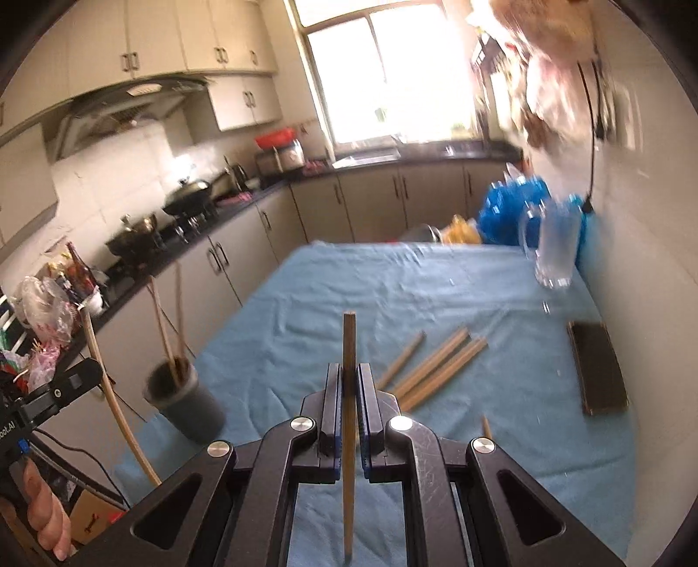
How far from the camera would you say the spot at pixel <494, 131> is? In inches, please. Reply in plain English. Estimated at 51.5 inches.
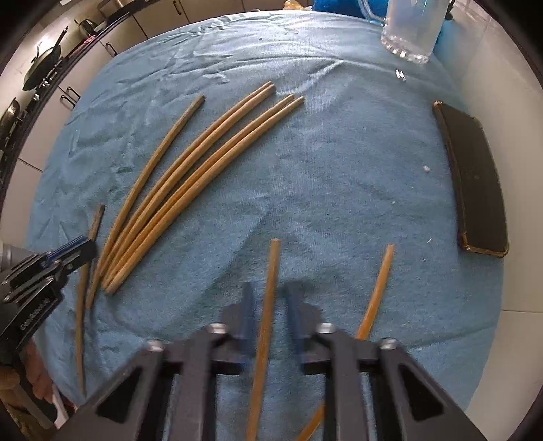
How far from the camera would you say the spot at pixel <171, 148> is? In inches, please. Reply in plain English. Estimated at 6.4 inches.
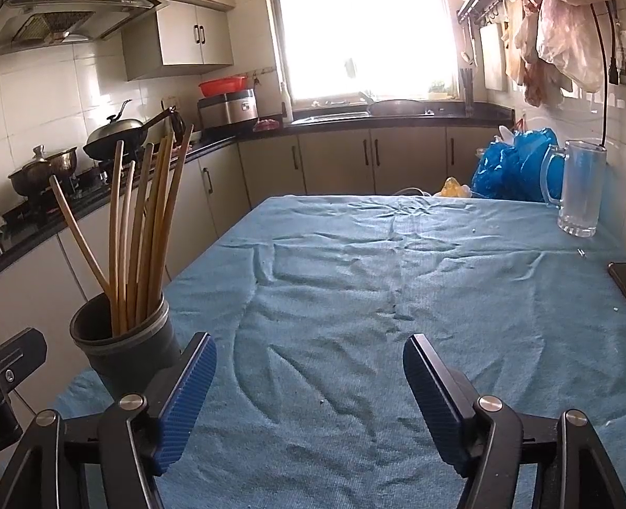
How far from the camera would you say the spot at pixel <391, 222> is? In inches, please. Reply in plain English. Estimated at 20.5 inches.
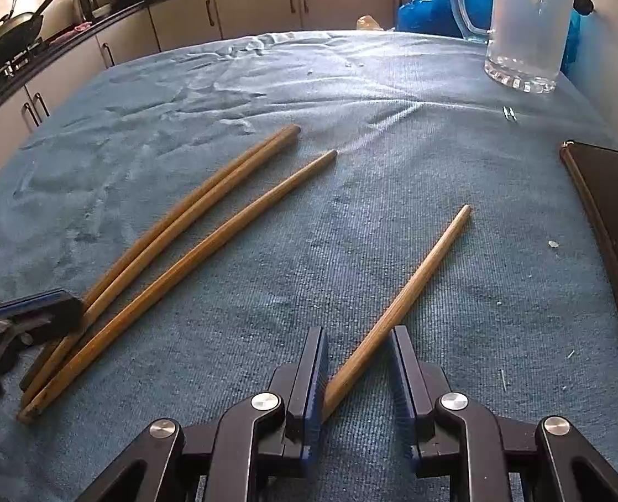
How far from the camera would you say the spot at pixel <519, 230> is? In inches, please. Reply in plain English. Estimated at 6.0 inches.
